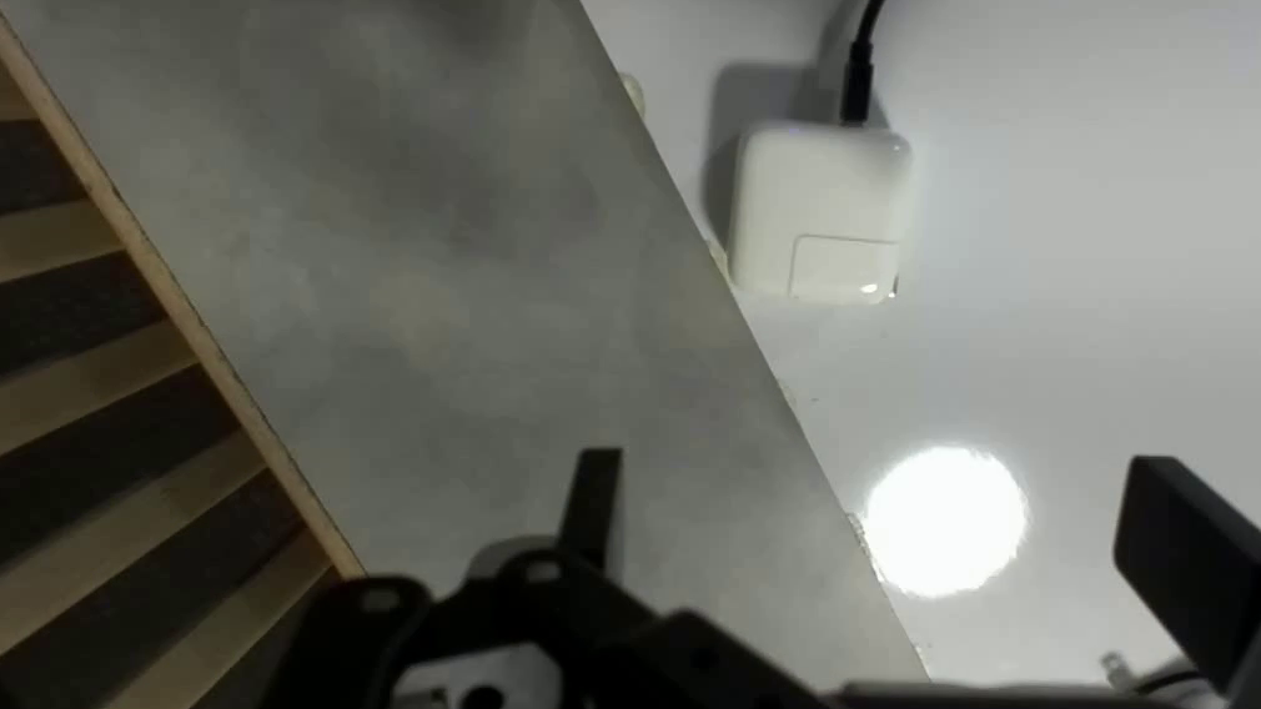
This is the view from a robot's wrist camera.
How wide should I open the fingers to get around the white adapter block at (823, 195)?

4.5 cm.

Tell me the distance from the viewpoint to the white adapter block at (823, 195).

23.2 cm.

